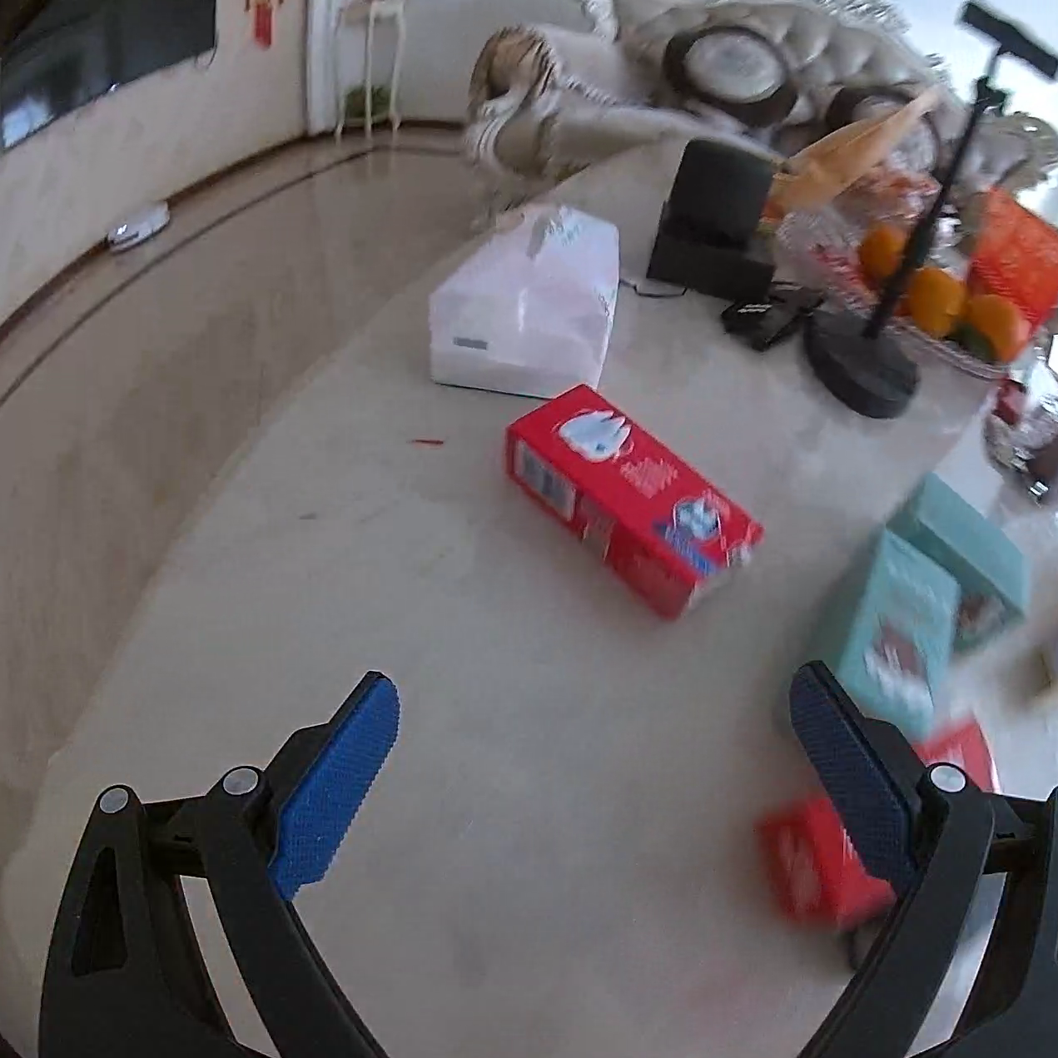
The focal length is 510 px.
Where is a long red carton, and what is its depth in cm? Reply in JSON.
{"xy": [631, 510], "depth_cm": 19.4}
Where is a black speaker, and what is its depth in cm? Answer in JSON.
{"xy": [709, 221], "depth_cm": 33.6}
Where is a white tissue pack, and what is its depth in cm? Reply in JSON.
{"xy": [527, 303], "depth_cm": 22.9}
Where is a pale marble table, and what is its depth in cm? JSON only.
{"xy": [469, 790], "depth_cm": 16.0}
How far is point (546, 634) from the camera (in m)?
0.198
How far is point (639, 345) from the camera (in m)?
0.317
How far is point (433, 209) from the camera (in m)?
1.600
